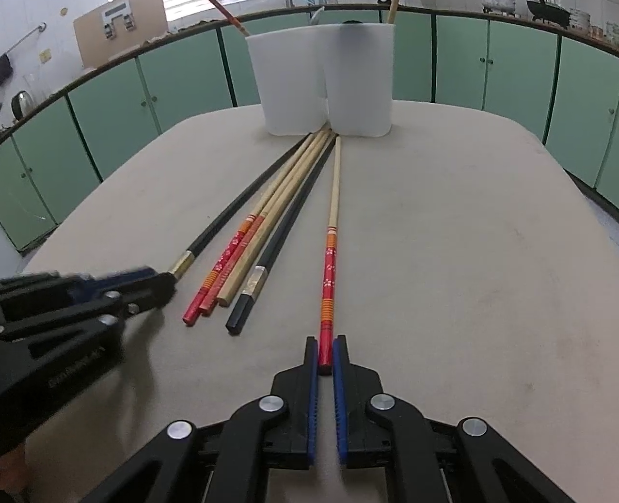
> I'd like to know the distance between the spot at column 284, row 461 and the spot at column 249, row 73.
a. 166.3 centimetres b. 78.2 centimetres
a.
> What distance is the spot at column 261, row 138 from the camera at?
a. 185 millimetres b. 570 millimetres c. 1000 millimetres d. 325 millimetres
d.
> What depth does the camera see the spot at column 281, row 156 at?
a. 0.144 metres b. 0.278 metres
b.
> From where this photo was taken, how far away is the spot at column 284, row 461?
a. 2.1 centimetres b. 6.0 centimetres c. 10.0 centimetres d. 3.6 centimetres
b.
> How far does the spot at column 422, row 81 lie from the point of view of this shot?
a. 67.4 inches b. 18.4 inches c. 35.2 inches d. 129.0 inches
a.
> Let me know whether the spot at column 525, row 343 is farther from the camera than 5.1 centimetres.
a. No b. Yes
b.
